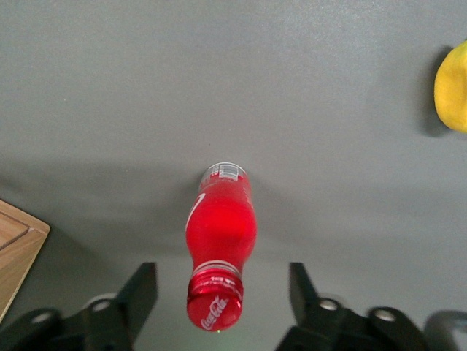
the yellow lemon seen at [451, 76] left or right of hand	right
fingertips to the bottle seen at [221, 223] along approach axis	0.7 inches
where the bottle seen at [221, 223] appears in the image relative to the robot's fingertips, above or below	above
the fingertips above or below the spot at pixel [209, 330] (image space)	above
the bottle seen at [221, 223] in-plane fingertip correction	right by 0.0 inches / up by 0.9 inches
